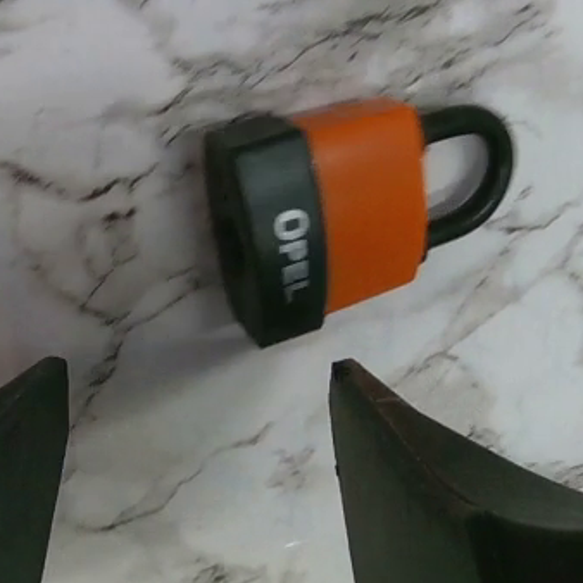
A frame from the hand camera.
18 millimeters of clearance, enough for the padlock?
no
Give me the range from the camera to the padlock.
128 millimeters
